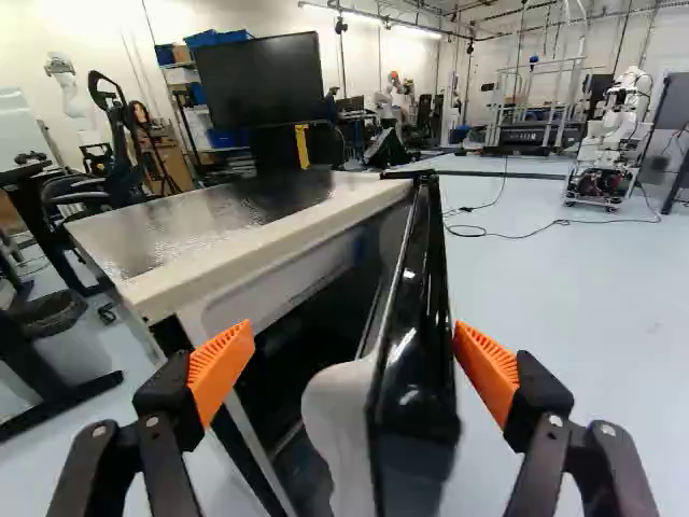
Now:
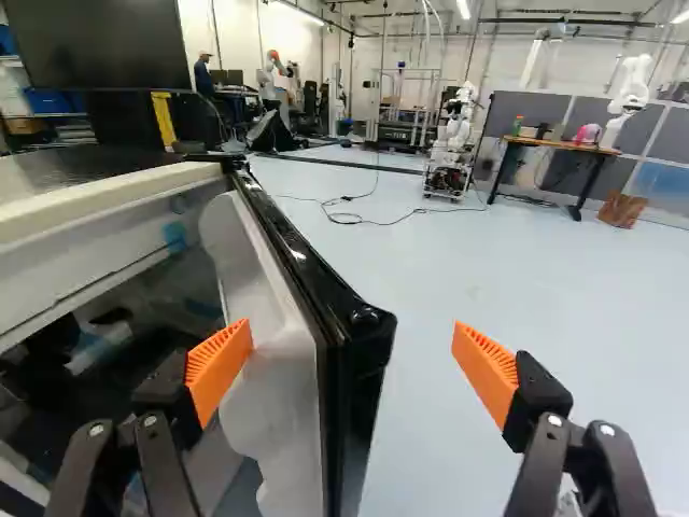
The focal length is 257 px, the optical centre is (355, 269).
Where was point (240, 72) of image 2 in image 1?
[361, 98]
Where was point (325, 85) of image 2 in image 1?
[440, 96]
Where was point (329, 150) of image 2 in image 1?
[443, 160]
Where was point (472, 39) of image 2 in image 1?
[623, 18]
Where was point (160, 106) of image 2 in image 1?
[300, 135]
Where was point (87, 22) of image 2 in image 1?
[253, 73]
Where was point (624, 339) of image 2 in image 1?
out of view
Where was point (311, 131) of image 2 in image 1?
[423, 143]
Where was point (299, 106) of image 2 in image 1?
[412, 120]
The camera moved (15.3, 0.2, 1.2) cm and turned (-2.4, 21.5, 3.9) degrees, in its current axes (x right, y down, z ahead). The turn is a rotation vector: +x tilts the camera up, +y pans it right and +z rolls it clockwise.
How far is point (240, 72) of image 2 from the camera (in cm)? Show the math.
Same point in image 1: (361, 98)
Lens distortion: small
Without the rotation = (361, 98) rotated by (2.4, -21.5, -3.9) degrees = (245, 72)
Shift in x = 245 - 240 = 5 px, too small to triangulate
Depth by eye: about 557.9 cm
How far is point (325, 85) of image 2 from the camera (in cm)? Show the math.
Same point in image 1: (440, 96)
Lens distortion: small
Without the rotation = (440, 96) rotated by (2.4, -21.5, -3.9) degrees = (330, 86)
Shift in x = 330 - 325 = 5 px, too small to triangulate
Depth by eye: about 772.5 cm
